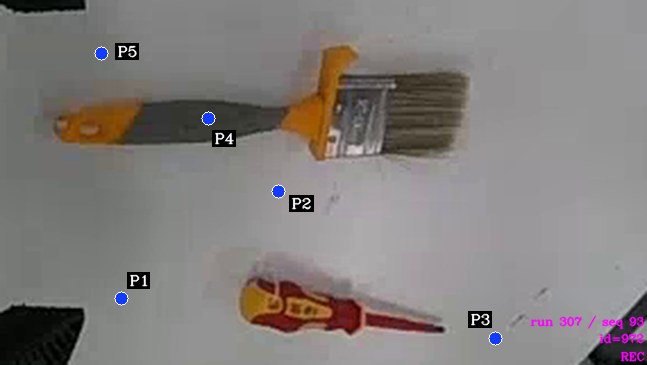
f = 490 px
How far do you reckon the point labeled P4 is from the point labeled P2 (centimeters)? 7.7
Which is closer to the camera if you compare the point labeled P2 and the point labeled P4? point labeled P4
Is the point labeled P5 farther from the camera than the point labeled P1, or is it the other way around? point labeled P1
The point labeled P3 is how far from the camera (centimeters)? 49.4
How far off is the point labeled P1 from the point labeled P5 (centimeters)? 16.9
